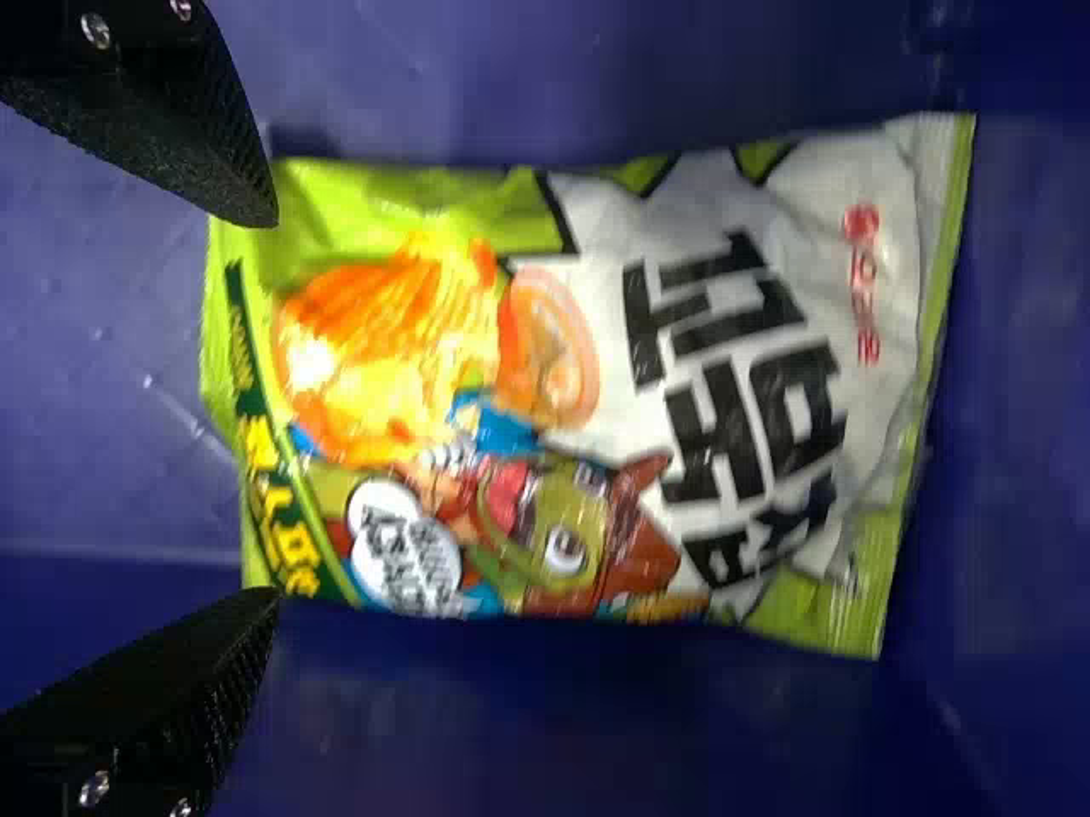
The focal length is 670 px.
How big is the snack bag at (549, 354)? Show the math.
Actual span ~ 22.6 cm
Edge pixels: (205, 324), (924, 387)
Span in the image = sqrt((924 - 205)**2 + (387 - 324)**2) = 722 px
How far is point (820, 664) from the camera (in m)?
0.22
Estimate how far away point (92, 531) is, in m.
0.28
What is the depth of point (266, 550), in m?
0.23
